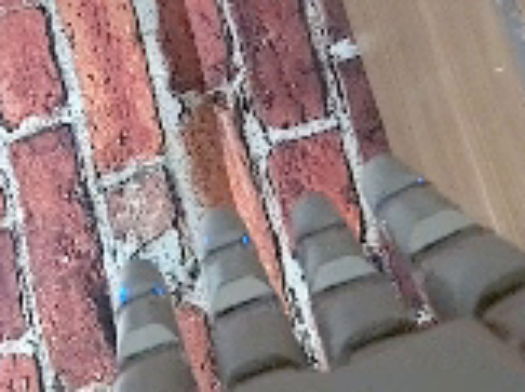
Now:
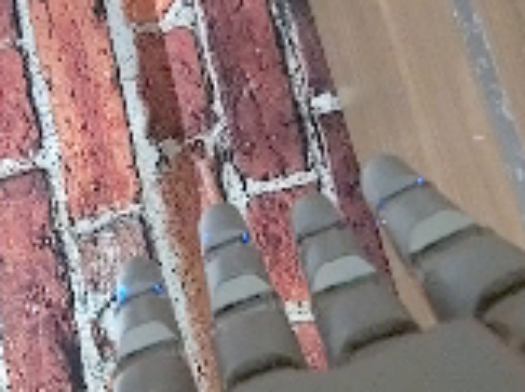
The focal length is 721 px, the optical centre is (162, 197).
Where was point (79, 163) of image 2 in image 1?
[103, 118]
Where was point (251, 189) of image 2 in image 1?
[272, 137]
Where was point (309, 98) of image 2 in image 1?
[327, 46]
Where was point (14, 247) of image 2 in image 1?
[42, 202]
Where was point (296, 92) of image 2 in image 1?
[315, 40]
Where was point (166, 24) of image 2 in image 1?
out of view
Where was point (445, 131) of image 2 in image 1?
[466, 65]
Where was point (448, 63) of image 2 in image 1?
out of view
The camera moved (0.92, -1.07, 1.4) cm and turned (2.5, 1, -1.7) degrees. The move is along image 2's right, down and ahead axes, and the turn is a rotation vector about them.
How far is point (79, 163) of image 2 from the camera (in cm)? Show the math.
In image 1: (103, 118)
Lens distortion: small, but non-square pixels can throw off triangulation
Estimated depth ≈ 56.0 cm
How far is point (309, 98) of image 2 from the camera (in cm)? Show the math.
In image 1: (327, 46)
Lens distortion: small, but non-square pixels can throw off triangulation
Estimated depth ≈ 56.2 cm
